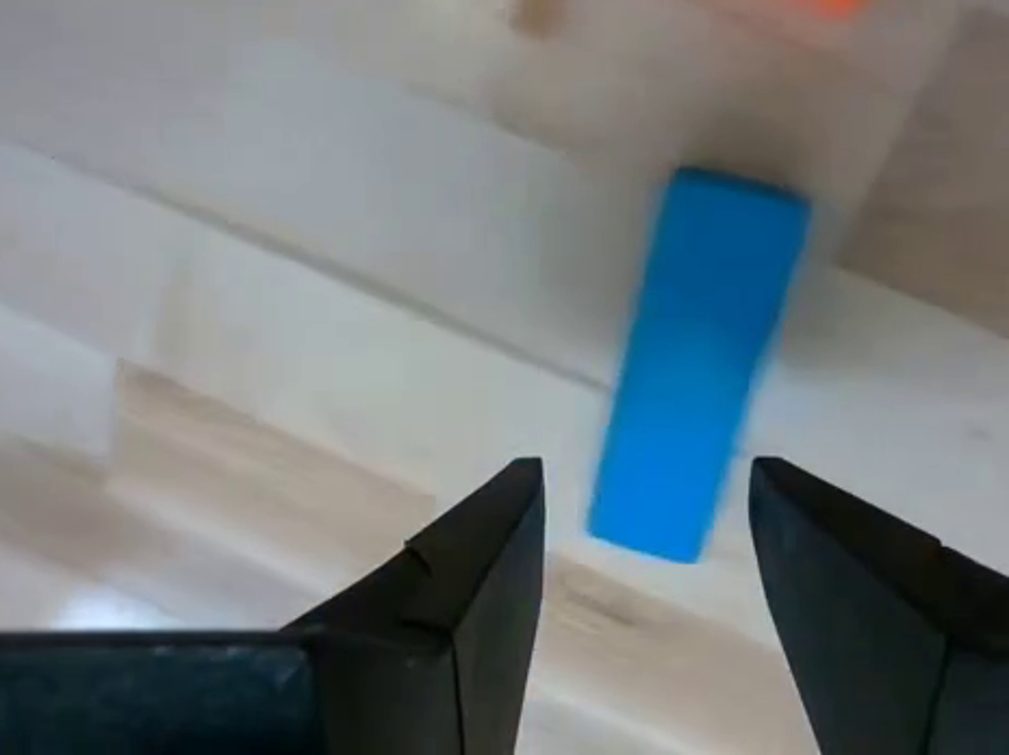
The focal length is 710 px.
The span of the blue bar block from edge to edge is 2.4 cm.
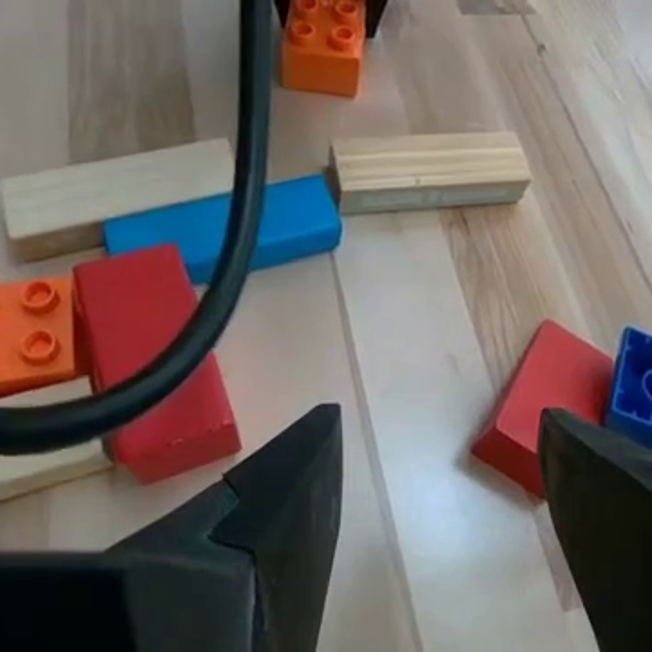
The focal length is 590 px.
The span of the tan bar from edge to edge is 2.8 cm.
